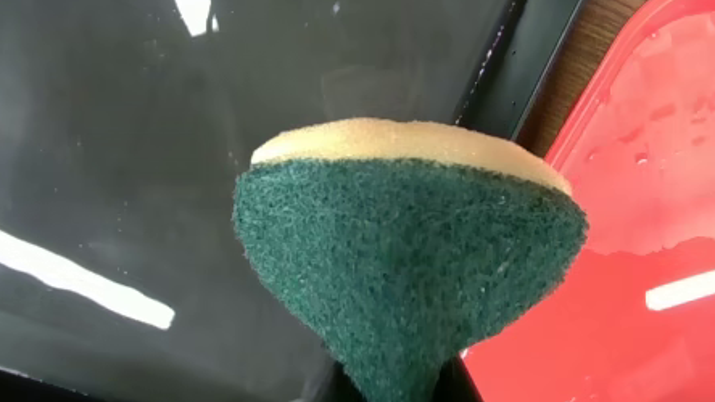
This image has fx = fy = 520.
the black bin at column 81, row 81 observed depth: 6.9 inches
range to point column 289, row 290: 3.1 inches
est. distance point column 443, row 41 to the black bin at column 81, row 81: 4.7 inches
